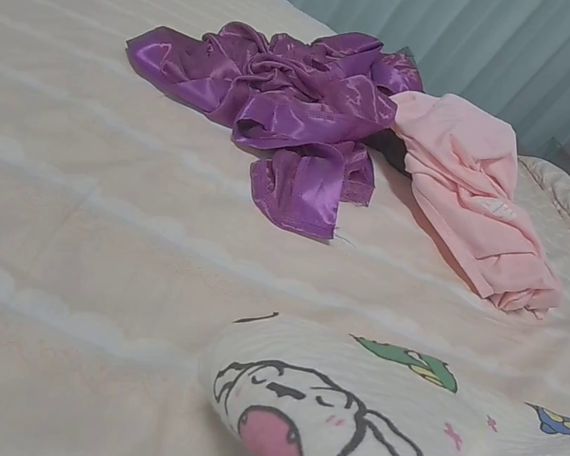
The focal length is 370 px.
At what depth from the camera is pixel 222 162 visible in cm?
29.7

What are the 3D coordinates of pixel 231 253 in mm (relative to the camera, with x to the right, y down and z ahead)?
(-32, 15, 230)

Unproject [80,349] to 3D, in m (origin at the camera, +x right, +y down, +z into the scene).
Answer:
(-0.088, 0.046, 0.149)

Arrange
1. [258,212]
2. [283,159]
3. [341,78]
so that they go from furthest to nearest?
[341,78] → [283,159] → [258,212]

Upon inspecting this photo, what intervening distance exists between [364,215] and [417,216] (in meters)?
0.087

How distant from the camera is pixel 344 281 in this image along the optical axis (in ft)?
0.829

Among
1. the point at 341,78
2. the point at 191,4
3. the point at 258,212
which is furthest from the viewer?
the point at 191,4

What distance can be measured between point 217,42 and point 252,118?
0.613 feet

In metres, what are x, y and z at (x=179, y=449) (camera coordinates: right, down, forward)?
(-0.046, 0.082, 0.132)

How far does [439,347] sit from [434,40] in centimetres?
143.0

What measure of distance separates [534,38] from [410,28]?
1.670 feet

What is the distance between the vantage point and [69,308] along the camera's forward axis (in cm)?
16.1

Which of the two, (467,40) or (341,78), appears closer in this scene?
(341,78)

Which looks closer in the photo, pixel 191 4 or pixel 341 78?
pixel 341 78

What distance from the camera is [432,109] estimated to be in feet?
1.328

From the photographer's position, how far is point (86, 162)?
0.761ft

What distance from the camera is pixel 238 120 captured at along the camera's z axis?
0.322m

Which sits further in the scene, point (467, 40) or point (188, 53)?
point (467, 40)

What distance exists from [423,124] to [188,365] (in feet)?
1.109

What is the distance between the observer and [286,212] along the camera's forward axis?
274 millimetres

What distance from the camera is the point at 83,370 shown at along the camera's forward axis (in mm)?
143

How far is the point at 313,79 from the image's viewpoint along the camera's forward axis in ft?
1.200

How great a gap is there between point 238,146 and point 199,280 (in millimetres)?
153
